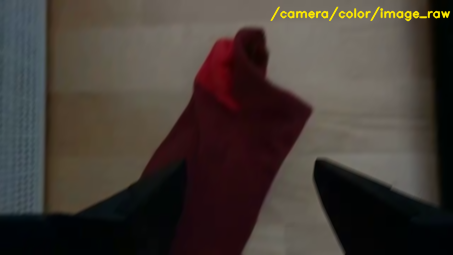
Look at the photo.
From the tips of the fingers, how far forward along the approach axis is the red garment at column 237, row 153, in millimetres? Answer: ~32 mm
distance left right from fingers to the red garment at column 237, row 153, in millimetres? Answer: Left: 6 mm
